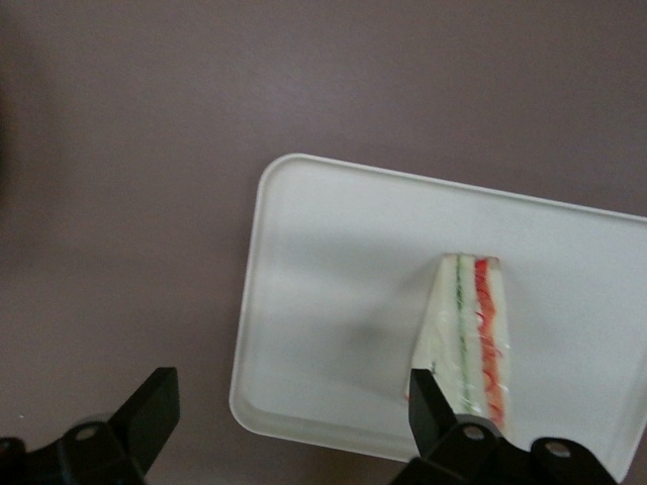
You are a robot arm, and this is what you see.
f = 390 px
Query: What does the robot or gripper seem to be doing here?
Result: Probably picking up or placing food
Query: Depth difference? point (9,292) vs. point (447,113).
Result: Around 5.4 cm
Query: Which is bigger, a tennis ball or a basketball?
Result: A basketball
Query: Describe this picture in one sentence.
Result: A wedge-shaped sandwich with green and red filling layers sits on a white tray on a brownish surface, with two black gripper fingers at the bottom edge.
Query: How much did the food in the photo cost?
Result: Can't tell from the photo
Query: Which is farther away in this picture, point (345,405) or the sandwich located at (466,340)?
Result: Point (345,405)
